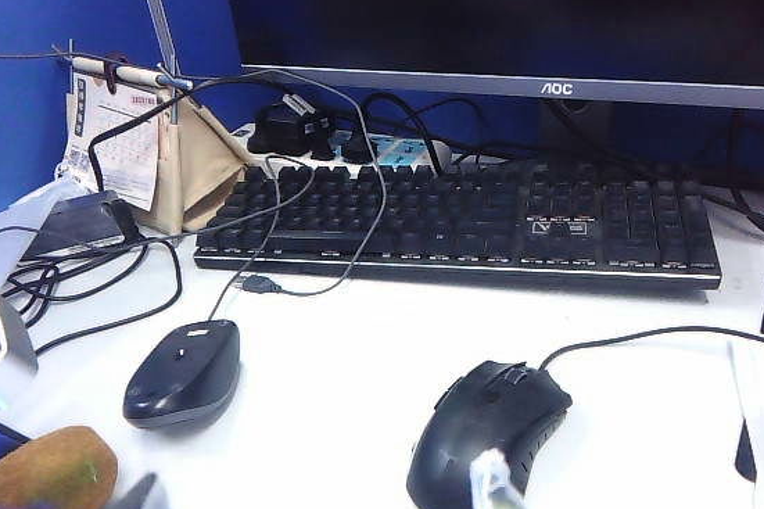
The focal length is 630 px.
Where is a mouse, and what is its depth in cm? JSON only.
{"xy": [505, 408], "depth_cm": 36.1}
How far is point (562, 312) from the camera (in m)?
0.480
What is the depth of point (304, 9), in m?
0.552
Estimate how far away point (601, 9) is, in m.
0.453
